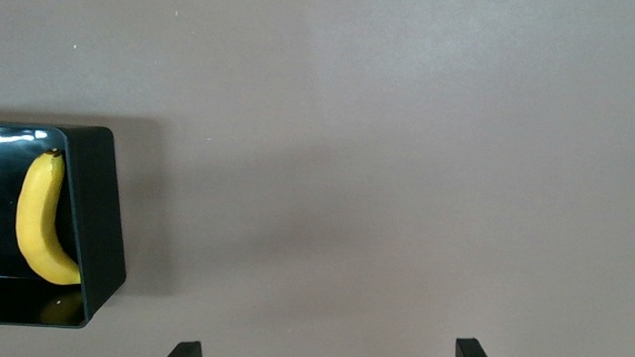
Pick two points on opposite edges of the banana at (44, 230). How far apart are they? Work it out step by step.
Actual span ~ 16.0 cm
Edges: (34, 159), (52, 283)
Span in the image = sqrt((52 - 34)**2 + (283 - 159)**2) = 125 px
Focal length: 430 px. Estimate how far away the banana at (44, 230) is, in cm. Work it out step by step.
Distance from the camera = focal length * actual span / span in the image = 430 * 16.0 / 125 = 55.0 cm
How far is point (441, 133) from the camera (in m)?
0.541
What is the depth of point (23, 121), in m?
0.554
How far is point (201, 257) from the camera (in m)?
0.591
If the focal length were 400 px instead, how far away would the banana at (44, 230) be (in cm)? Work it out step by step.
Distance from the camera = focal length * actual span / span in the image = 400 * 16.0 / 125 = 51.2 cm
